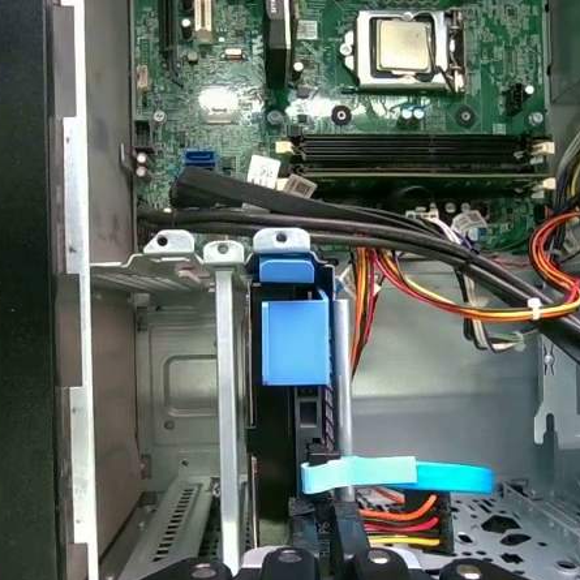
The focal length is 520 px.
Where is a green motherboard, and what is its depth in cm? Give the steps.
Pixel: (205, 97)
Endpoints: (133, 104), (545, 104)
Apparent span = 545 - 133 = 412 px
True span ~ 24.5 cm
Depth = focal length * true span / apparent span = 520 * 24.5 / 412 = 30.9 cm
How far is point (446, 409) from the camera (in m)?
0.321
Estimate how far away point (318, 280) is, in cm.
16.6
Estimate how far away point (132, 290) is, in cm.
27.9
